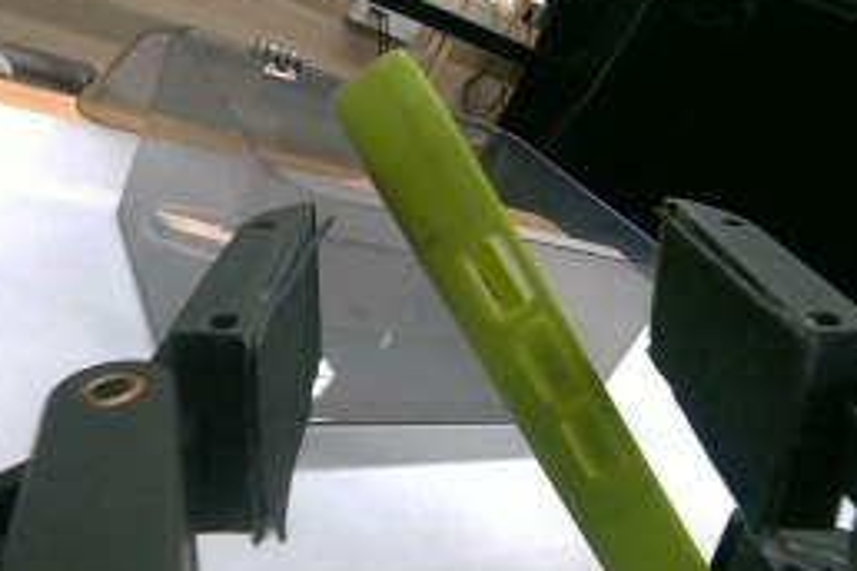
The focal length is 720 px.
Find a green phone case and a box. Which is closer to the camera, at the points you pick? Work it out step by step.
Green phone case: pixel (433, 184), depth ≈ 10.2 cm
Box: pixel (247, 154), depth ≈ 23.5 cm
Comparison: 10.2 < 23.5
Closer: green phone case
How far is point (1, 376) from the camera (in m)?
0.235
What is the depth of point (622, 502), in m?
0.105
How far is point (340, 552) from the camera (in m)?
0.232
